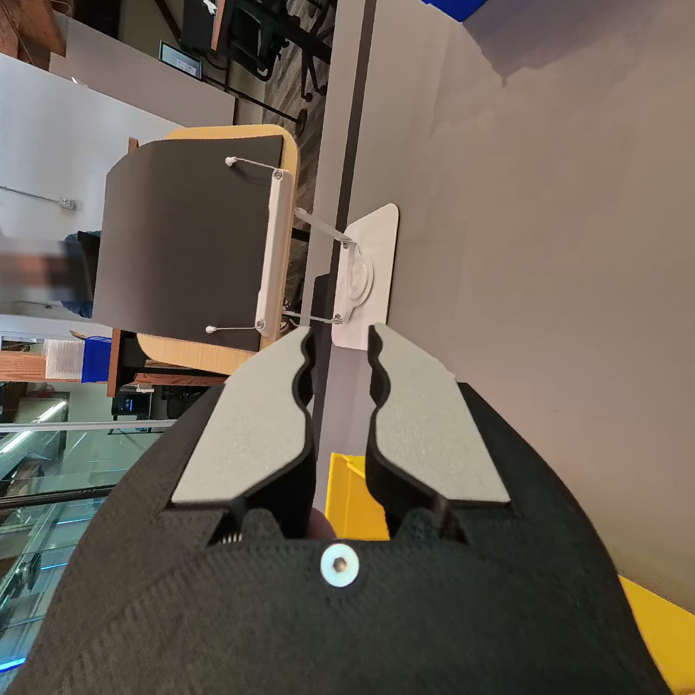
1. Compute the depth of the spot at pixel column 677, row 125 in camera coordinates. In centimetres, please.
The depth is 20.8 cm.
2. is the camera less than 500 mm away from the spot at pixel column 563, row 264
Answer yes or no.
Yes.
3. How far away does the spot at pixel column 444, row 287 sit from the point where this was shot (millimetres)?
The spot at pixel column 444, row 287 sits about 368 mm away.
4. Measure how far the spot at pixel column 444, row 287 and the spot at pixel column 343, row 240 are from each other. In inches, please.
The distance is about 9.0 in.
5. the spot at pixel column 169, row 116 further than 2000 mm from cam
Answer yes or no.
Yes.
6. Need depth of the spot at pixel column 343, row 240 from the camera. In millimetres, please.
It's roughly 527 mm from the lens.
